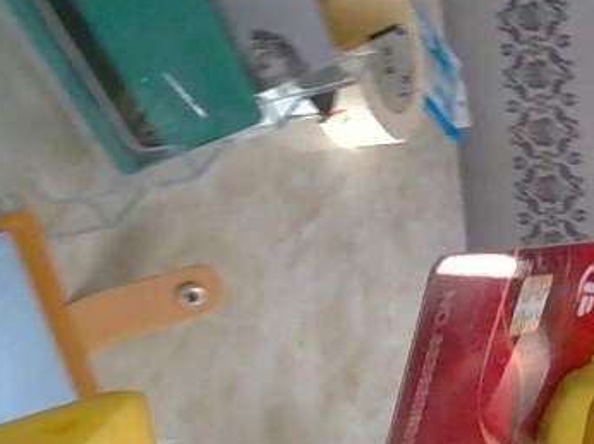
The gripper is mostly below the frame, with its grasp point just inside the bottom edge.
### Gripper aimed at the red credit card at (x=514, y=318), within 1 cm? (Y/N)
N.

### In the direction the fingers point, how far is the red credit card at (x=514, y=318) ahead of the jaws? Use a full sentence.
Projected onto the approach axis, the distance from the fingertips to the red credit card at (x=514, y=318) comes to 2.2 cm.

